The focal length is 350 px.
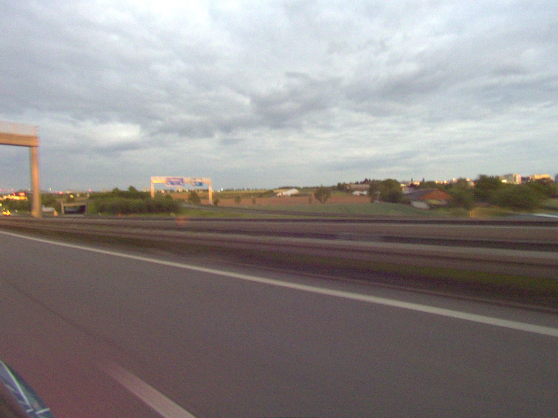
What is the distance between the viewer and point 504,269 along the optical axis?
17.3 feet

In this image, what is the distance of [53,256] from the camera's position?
13.3 meters

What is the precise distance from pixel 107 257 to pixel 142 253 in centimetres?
120

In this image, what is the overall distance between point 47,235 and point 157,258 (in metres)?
18.7

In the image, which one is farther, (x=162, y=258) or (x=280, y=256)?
(x=162, y=258)

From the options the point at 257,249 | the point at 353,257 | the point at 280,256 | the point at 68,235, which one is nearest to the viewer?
the point at 353,257

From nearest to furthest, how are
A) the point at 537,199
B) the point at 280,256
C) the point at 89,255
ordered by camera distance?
the point at 280,256
the point at 89,255
the point at 537,199

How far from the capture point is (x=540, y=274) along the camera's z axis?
4998mm

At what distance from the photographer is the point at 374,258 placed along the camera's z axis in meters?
6.83

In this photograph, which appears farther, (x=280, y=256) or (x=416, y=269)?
(x=280, y=256)

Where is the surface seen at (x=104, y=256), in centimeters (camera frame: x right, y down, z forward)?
(-635, 168, 1289)

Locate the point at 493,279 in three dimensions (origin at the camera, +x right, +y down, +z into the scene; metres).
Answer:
(3.81, 1.21, 6.07)

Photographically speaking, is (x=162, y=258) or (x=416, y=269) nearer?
(x=416, y=269)

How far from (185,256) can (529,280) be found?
1110cm

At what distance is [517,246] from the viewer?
7.76 meters

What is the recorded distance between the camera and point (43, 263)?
439 inches

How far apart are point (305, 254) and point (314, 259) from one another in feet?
5.03

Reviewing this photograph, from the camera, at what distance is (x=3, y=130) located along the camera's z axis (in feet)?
106

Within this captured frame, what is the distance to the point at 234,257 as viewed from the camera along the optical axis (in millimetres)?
10957

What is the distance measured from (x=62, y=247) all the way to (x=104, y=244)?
6.38ft

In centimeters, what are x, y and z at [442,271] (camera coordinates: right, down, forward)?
(324, 121, 679)

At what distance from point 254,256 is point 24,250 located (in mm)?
11417

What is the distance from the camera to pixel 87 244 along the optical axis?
17.8 meters
